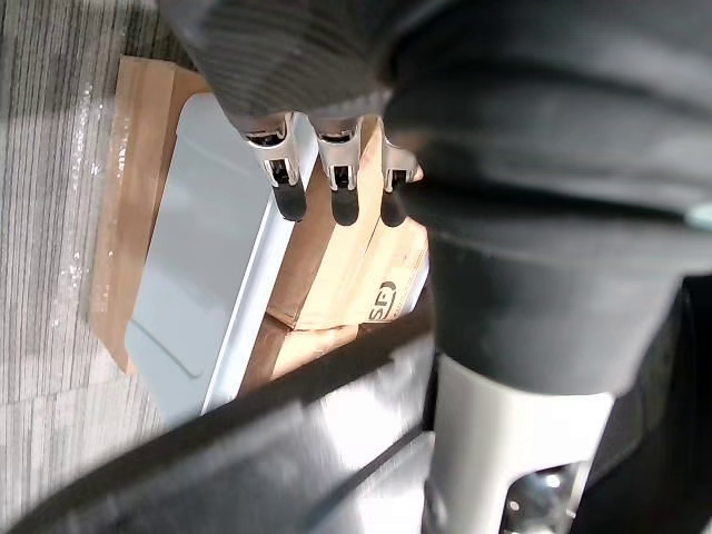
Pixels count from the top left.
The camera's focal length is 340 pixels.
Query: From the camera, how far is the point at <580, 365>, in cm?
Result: The depth is 5.5 centimetres.
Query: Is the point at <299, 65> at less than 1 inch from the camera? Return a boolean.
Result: False
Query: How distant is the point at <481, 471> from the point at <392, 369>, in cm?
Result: I'd say 2.9 centimetres.
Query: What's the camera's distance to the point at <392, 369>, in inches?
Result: Around 3.4 inches.
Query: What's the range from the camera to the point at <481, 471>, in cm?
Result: That's 6.4 centimetres.
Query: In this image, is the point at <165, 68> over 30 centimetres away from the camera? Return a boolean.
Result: True
